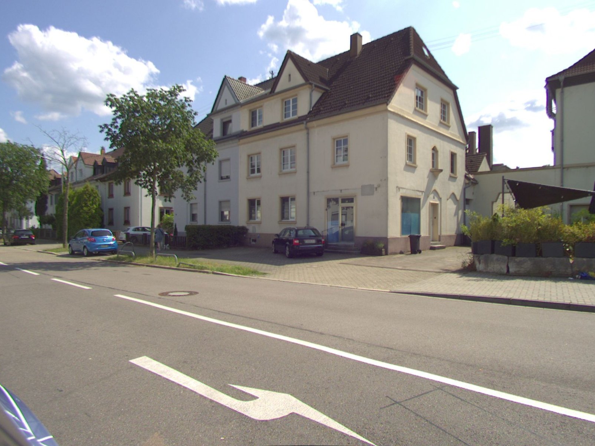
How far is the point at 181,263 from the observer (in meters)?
15.9

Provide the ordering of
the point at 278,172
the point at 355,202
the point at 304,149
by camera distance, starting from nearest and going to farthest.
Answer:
the point at 355,202, the point at 304,149, the point at 278,172

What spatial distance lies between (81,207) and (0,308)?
32.7 meters

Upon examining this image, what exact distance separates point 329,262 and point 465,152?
50.5ft

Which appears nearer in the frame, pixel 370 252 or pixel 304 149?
pixel 370 252

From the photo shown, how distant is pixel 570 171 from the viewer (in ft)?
74.4

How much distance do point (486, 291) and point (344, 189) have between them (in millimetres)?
11890

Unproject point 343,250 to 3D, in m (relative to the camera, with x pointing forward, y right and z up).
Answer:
(18.85, 2.37, -1.35)

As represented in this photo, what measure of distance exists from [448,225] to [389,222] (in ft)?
24.3

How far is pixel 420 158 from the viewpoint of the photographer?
20.4 metres

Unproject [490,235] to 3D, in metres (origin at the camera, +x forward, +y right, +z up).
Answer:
(11.82, 6.26, -0.38)

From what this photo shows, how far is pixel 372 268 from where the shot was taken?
43.9ft

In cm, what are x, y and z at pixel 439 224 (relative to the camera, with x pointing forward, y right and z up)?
(2230, 867, -10)

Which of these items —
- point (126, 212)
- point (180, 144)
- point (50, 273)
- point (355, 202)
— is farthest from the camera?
point (126, 212)

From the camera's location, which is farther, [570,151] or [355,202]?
[570,151]

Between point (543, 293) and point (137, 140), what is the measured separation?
15.1 metres

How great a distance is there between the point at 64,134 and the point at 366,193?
775 inches

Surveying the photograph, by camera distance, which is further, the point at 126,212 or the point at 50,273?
the point at 126,212

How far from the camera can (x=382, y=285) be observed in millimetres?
9915

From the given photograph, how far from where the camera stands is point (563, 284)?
29.7 ft

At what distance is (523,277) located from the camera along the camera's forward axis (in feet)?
33.8

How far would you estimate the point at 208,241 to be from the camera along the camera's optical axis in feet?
78.4

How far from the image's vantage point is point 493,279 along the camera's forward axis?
1032 cm
